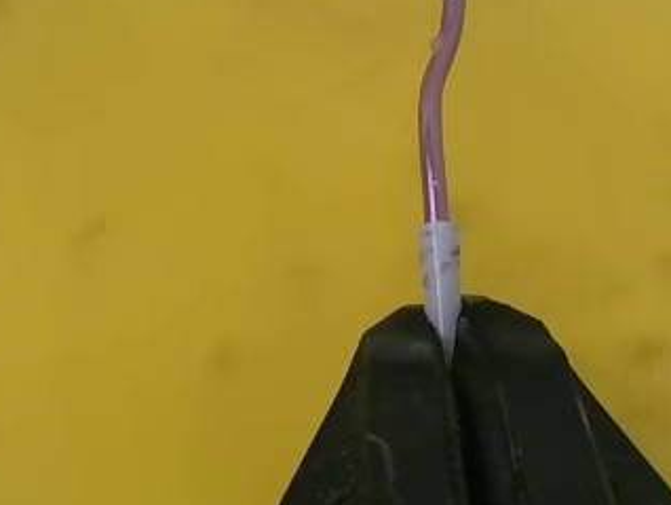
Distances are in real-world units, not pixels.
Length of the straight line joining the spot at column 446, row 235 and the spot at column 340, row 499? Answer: ~0.041 meters
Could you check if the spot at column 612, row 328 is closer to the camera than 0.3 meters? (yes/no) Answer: Yes
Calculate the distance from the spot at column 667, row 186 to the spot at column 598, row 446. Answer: ~0.089 meters
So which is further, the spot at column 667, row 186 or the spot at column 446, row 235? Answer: The spot at column 667, row 186
